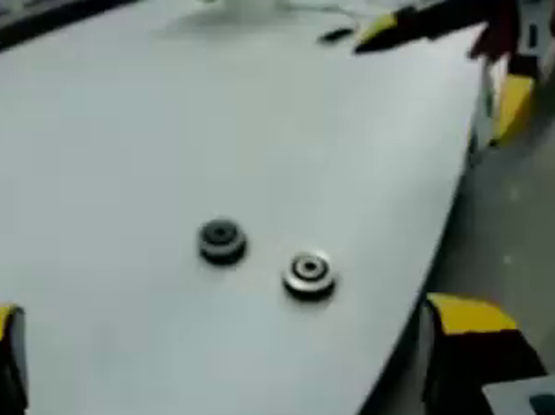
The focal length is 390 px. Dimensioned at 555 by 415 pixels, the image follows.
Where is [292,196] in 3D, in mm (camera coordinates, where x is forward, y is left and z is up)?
(407, -15, 11)

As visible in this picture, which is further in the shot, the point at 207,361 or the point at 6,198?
the point at 6,198

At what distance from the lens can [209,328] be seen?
291mm

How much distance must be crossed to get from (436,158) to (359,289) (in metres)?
0.221

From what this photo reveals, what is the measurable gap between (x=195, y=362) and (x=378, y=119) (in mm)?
398

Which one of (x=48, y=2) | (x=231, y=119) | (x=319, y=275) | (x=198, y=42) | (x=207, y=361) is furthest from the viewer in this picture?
(x=48, y=2)

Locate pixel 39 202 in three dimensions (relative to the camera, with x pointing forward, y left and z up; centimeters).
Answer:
(39.3, 27.3, -0.4)

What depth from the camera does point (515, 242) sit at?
0.302 meters

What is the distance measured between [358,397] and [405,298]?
0.313ft

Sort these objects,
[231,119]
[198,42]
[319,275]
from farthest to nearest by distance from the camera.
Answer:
[198,42], [231,119], [319,275]

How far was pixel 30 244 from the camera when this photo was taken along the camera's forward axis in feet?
1.127

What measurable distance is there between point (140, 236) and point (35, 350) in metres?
0.151

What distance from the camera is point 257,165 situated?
45.0 centimetres

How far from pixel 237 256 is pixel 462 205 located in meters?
0.258

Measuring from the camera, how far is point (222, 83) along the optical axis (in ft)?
2.045

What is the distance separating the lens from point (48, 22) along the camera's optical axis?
2.142 meters

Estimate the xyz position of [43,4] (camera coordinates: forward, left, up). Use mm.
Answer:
(1741, 1358, 1147)

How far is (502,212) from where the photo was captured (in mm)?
334

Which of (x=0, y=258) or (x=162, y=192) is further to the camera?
(x=162, y=192)

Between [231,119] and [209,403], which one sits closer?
[209,403]

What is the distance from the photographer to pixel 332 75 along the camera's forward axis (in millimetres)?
636

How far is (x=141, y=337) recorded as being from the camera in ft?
0.921

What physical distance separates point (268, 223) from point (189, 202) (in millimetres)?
89
